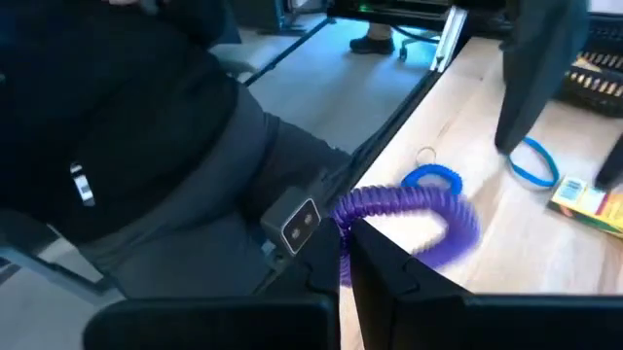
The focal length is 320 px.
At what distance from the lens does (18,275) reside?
1458 mm

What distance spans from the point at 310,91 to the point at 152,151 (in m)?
1.485

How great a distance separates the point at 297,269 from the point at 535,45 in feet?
0.374

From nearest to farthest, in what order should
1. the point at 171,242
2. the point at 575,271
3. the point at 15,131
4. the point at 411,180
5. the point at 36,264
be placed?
the point at 575,271 < the point at 411,180 < the point at 15,131 < the point at 171,242 < the point at 36,264

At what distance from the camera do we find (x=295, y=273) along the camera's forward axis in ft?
0.218

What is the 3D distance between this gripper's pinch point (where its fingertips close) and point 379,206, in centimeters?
1.6

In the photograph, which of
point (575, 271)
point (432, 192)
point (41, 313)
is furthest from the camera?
point (41, 313)

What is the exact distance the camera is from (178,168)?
529 mm

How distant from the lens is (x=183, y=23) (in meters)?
0.544

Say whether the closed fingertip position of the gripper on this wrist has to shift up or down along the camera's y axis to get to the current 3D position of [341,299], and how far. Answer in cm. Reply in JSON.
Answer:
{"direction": "down", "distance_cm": 8.9}

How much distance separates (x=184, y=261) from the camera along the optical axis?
1.755 ft

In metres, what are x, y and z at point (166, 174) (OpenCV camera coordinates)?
(-0.250, -0.001, 0.520)

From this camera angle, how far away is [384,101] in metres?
1.704

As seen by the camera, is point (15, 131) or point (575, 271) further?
point (15, 131)

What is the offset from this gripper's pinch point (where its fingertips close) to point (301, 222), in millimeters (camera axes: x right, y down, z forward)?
(-26, 23, 173)

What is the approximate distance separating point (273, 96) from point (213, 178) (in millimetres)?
1446

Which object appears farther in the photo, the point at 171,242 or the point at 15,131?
the point at 171,242

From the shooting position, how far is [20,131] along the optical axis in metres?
0.439

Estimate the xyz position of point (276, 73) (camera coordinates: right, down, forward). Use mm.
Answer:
(-275, -679, 2100)

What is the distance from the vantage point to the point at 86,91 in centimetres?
45.0

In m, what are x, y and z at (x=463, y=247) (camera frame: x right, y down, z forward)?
(0.049, 0.024, 0.106)

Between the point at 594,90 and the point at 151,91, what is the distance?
58.1 cm

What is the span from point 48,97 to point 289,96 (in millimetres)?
1519

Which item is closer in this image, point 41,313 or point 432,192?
point 432,192

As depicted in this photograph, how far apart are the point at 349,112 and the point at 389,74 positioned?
1.298ft

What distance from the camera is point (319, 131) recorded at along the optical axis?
164.1 cm

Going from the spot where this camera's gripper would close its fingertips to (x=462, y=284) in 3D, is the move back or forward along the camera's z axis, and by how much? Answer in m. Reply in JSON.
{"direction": "forward", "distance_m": 0.151}
